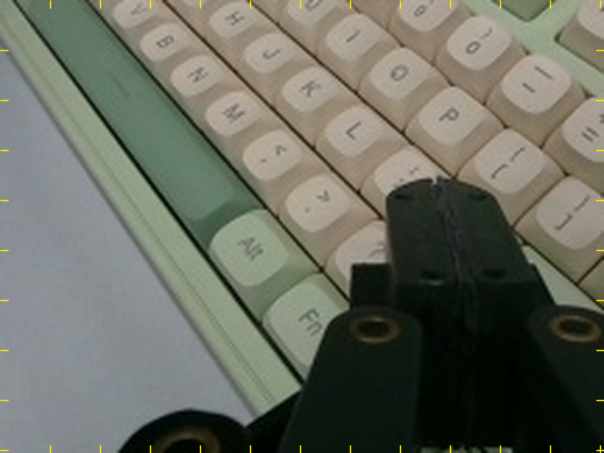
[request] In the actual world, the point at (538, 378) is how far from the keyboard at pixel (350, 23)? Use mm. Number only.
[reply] 124
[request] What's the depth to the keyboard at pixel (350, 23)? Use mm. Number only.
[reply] 163
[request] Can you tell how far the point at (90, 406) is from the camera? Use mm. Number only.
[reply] 167
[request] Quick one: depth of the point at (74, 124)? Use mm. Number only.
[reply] 185
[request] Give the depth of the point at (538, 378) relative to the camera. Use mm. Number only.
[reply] 61
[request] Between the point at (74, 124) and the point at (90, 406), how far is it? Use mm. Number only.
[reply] 79
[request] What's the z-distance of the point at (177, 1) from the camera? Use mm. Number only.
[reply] 192
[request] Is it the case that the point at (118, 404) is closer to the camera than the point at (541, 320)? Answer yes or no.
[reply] no
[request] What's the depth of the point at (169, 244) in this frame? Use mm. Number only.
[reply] 156
